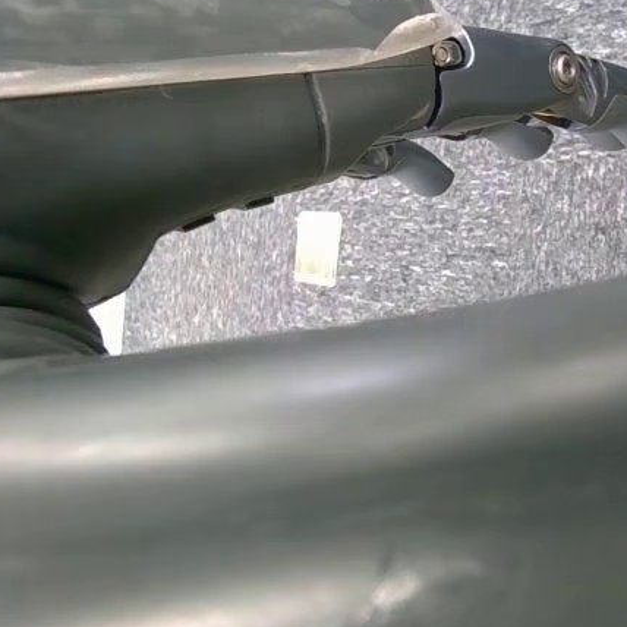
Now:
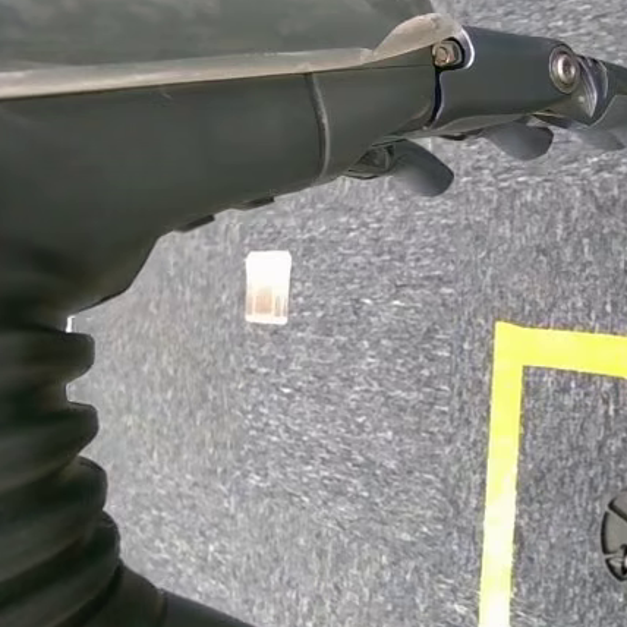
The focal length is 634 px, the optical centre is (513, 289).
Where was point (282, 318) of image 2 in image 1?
[330, 280]
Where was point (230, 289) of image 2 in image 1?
[281, 247]
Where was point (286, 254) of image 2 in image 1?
[337, 215]
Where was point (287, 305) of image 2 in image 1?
[336, 267]
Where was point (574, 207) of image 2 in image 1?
out of view
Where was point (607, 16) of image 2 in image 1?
out of view
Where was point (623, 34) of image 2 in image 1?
out of view
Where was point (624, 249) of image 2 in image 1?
out of view
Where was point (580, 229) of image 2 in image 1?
out of view
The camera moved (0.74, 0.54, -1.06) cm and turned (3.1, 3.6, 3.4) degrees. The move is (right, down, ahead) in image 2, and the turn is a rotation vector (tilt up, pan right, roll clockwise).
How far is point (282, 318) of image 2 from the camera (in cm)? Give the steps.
Match in image 1: (330, 280)
Lens distortion: small
Without the rotation = (330, 280) rotated by (-3.1, -3.6, -3.4) degrees = (287, 327)
Parallax in y = 327 - 318 = 9 px, too small to triangulate
Depth ~ 41.7 cm
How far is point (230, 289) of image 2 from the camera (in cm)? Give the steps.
Match in image 1: (281, 247)
Lens distortion: small
Without the rotation = (281, 247) rotated by (-3.1, -3.6, -3.4) degrees = (234, 296)
Parallax in y = 296 - 289 = 7 px, too small to triangulate
Depth ~ 45.1 cm
